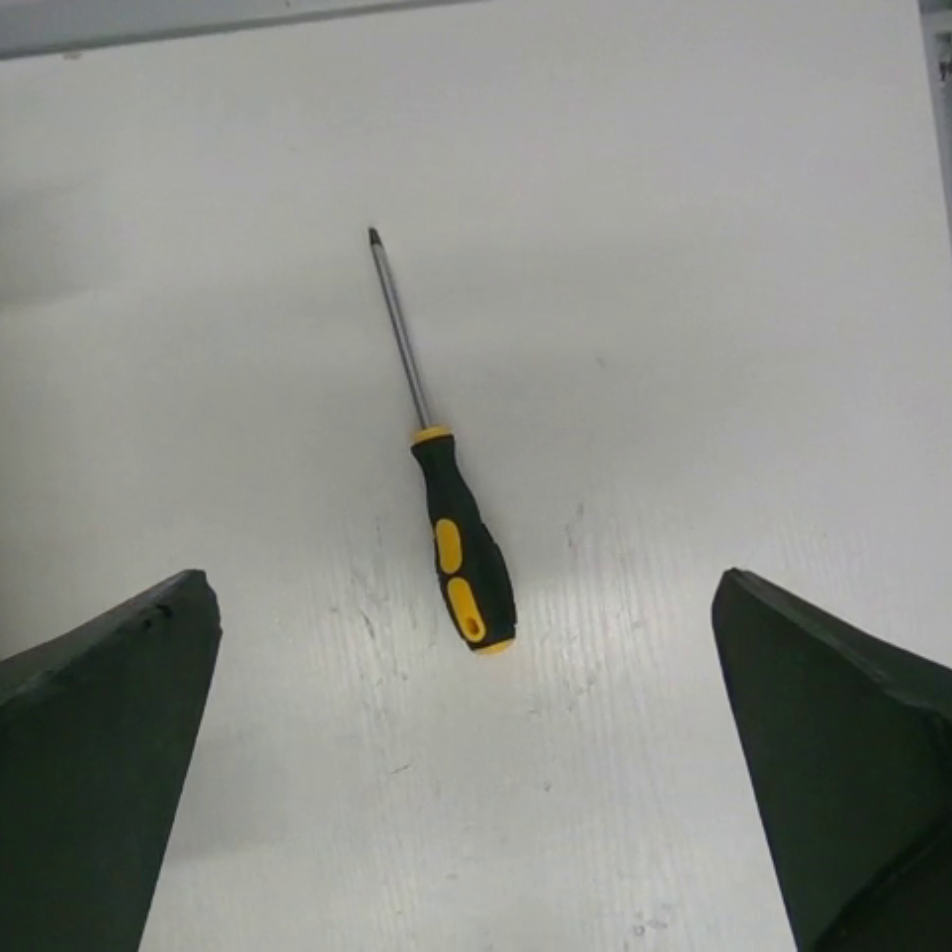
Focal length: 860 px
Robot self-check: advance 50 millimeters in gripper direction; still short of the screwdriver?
yep

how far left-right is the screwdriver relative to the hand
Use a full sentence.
The left-right offset of the screwdriver with respect to the end effector is 1 millimeter to the right.

